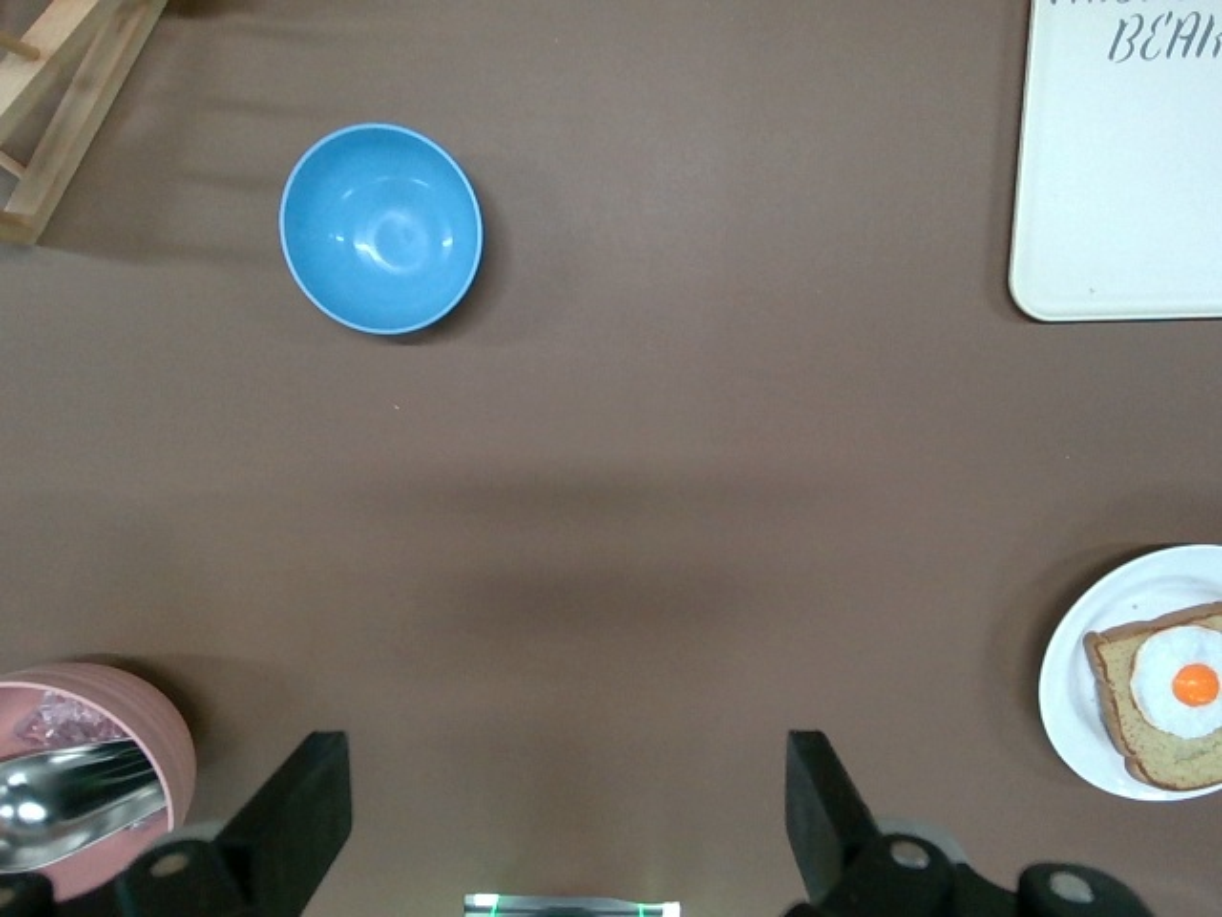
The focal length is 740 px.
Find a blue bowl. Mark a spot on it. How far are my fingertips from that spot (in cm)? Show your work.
Where the fingertips would meet: pixel (570, 746), depth ≈ 16.4 cm
Blue bowl: pixel (379, 209), depth ≈ 52.8 cm
Forward = object depth - fingertip depth = 52.8 - 16.4 = 36.4 cm
Right of the fingertips ≈ -16.0 cm
Down from the fingertips ≈ -24.7 cm
Straight-line distance = √(forward² + right² + down²) = √(36.4² + (-16.0)² + (-24.7)²) = 46.8 cm
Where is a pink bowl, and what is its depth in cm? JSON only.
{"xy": [121, 696], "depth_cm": 56.0}
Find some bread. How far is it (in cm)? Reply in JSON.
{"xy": [1169, 763], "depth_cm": 55.9}
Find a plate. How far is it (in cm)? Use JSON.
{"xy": [1165, 581], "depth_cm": 57.9}
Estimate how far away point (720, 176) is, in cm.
53.6
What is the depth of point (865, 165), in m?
0.535
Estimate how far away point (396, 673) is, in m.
0.615
